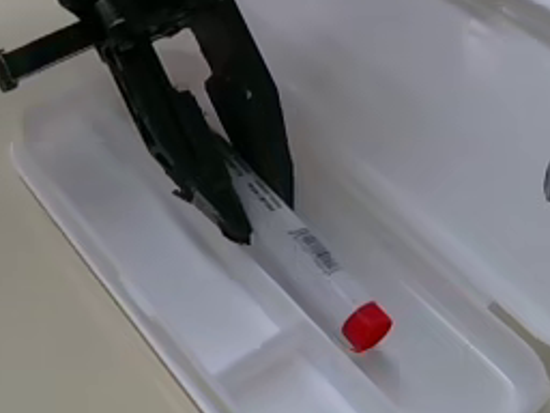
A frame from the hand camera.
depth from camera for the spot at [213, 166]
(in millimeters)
278 mm
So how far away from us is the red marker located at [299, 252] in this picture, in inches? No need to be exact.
11 in
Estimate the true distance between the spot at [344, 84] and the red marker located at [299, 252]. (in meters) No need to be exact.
0.06 m
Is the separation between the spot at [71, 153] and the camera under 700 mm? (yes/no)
Yes
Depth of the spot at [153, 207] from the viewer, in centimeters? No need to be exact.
31 cm
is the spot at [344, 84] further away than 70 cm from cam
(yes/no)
No
